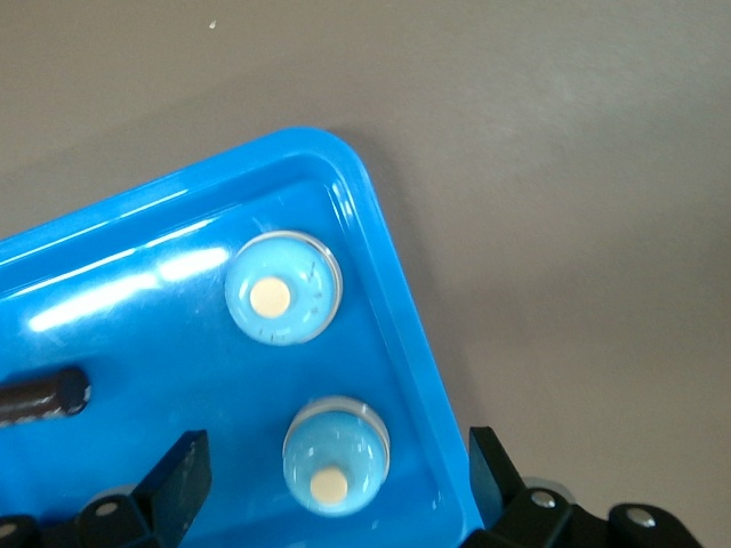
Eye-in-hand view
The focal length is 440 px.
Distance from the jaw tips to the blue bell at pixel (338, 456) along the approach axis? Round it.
About 3 in.
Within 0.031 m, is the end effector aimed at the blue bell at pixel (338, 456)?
no
